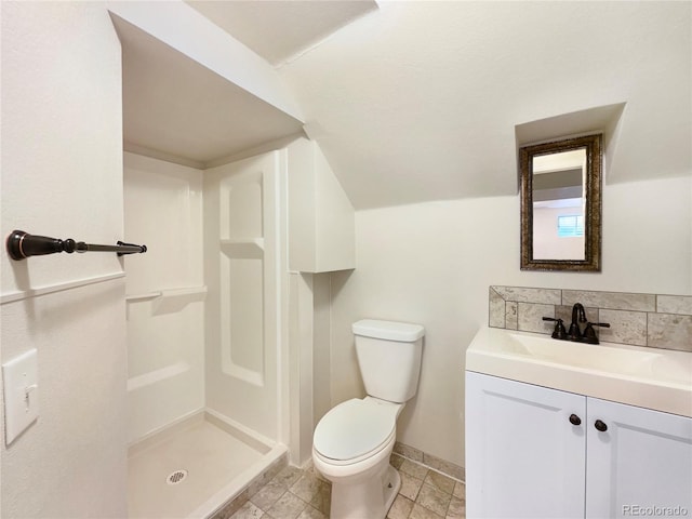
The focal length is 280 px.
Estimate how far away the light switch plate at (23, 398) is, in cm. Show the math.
Edges: (35, 349), (6, 446)
Actual size: about 17.0 cm
Size in pixels = sqrt((35 - 6)^2 + (446 - 349)^2) = 101 px
Distance = focal length * actual size / size in pixels = 280 * 17.0 / 101 = 47.1 cm
